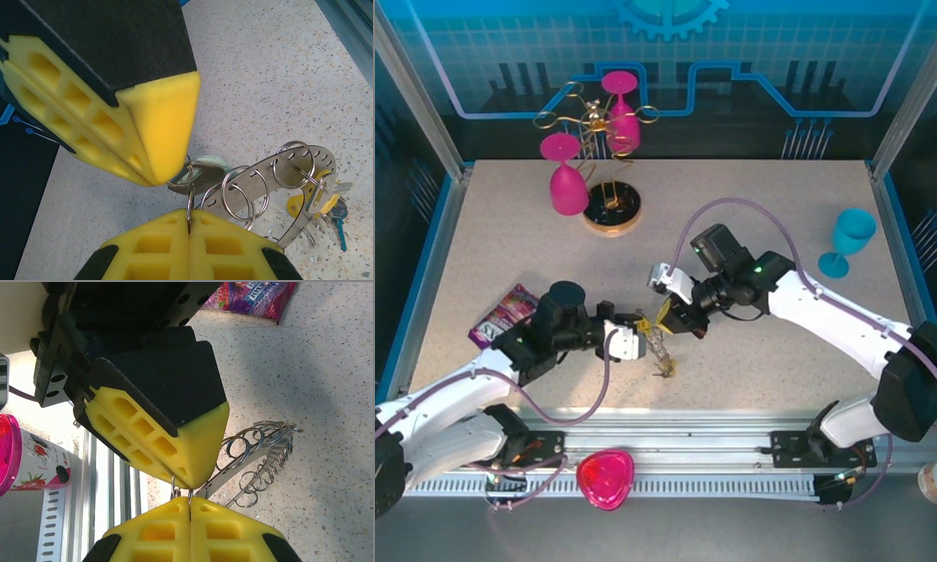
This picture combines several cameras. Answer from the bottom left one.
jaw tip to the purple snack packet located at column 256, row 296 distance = 31.8 centimetres
